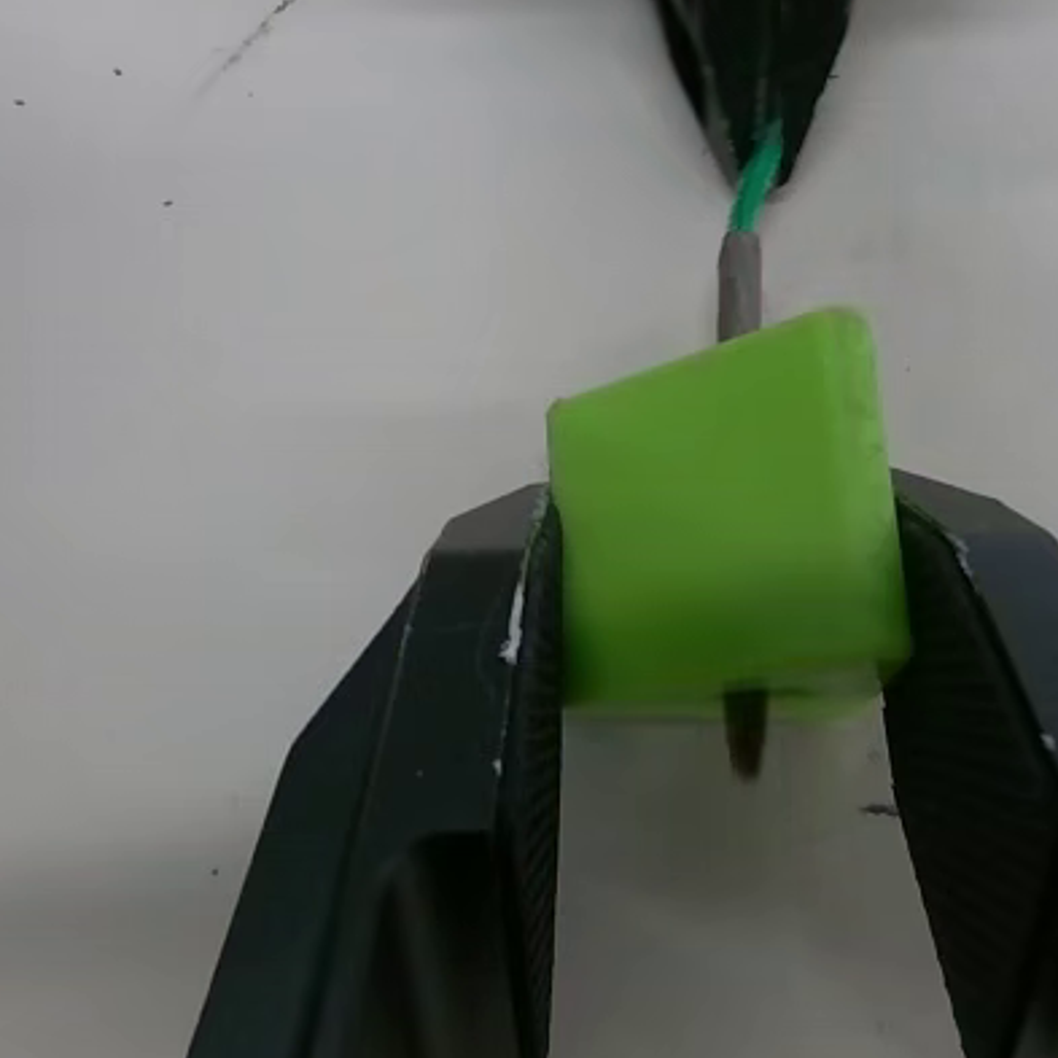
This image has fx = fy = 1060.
Prompt: Width of the lime green block greater than 0.5 in? Write 1 for yes and 0 for no.
Response: 1

